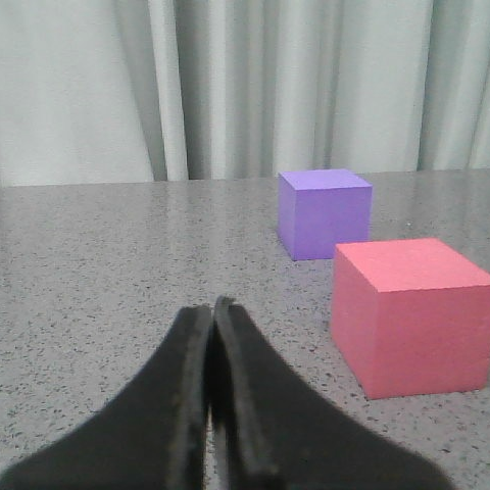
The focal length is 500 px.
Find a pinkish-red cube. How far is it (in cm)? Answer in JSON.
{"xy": [414, 306], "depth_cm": 23.1}
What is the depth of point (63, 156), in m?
0.640
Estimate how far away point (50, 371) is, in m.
0.274
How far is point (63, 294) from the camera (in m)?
0.358
